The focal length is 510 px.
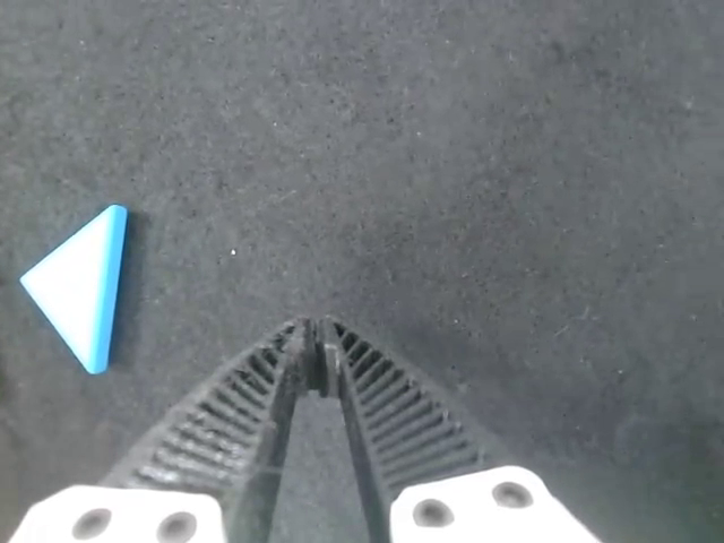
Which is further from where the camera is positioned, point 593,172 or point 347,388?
point 593,172

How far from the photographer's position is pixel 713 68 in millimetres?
140

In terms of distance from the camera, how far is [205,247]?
15.0cm

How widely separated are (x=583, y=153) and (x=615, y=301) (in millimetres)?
42

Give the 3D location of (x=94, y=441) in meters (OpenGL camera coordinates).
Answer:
(-0.076, -0.052, -0.150)

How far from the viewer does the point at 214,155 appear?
15.1cm

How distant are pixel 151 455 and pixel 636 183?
0.135m

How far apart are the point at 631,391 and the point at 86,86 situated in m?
0.179

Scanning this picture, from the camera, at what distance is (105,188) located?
153 mm

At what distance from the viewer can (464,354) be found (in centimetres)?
14.3

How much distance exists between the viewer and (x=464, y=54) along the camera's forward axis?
0.146m

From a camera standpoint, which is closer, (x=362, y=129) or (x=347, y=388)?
(x=347, y=388)

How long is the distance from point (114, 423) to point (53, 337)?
3.1 cm

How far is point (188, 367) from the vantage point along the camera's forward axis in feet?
0.488

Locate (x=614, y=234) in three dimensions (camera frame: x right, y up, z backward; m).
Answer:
(0.071, 0.008, -0.141)

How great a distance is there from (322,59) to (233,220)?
5.3 centimetres

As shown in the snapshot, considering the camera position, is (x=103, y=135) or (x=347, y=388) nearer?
(x=347, y=388)

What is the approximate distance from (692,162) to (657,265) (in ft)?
0.097

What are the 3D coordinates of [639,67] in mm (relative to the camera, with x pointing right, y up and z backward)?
(78, 54, -142)

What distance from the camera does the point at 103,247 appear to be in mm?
145

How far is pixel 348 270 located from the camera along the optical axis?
146 millimetres
